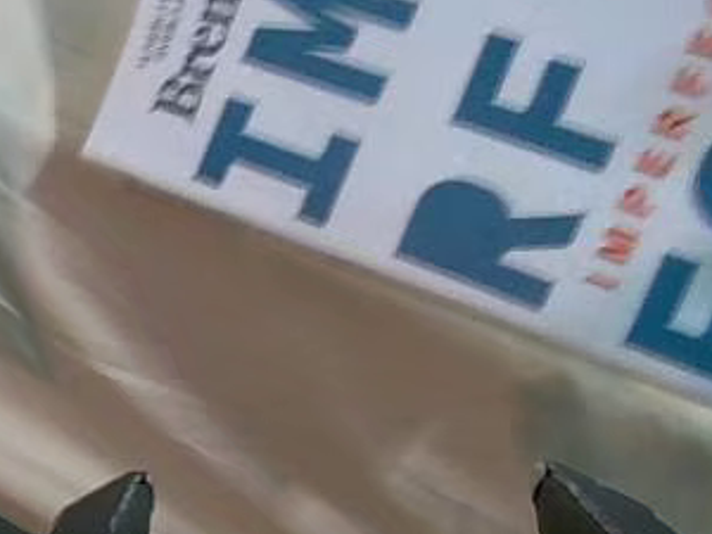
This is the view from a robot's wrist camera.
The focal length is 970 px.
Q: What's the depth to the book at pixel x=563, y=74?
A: 26.2 cm
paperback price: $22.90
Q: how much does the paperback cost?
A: the paperback costs $22.90.
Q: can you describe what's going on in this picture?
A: a white book with big blue letters and smaller orange-red ones lies at an angle at the top of the view, partly cut off by the frame. under it is a brownish, slightly shiny surface that looks blurry. two dark gripper tips poke in at the bottom edge.
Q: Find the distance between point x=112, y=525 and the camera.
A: 9.1 cm
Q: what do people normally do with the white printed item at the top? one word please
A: read
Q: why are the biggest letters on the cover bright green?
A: they're actually blue, not green
